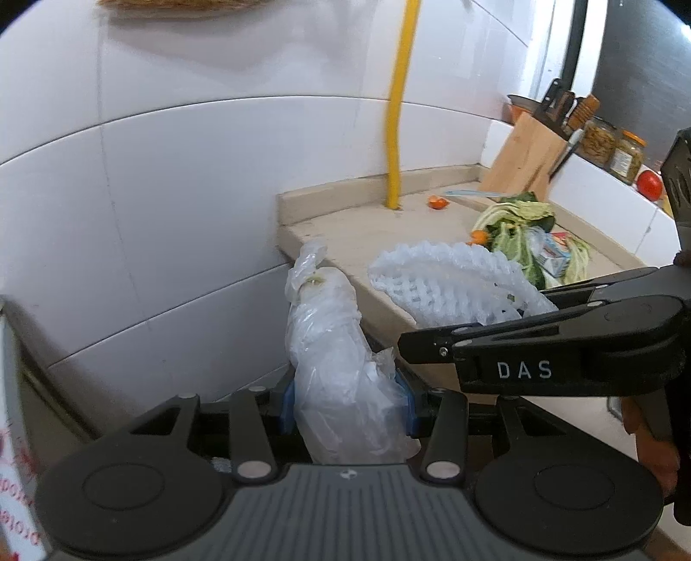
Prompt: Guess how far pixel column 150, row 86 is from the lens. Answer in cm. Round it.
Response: Pixel column 150, row 86 sits about 20 cm away.

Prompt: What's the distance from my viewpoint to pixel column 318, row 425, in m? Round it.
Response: Pixel column 318, row 425 sits about 0.11 m away.

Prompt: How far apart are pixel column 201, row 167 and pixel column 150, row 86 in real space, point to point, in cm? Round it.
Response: I get 11 cm.

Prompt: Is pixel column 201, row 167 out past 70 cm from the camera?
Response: nope

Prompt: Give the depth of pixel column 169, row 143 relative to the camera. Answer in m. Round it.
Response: It's about 0.25 m away.

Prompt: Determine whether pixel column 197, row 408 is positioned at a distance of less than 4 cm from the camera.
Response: nope

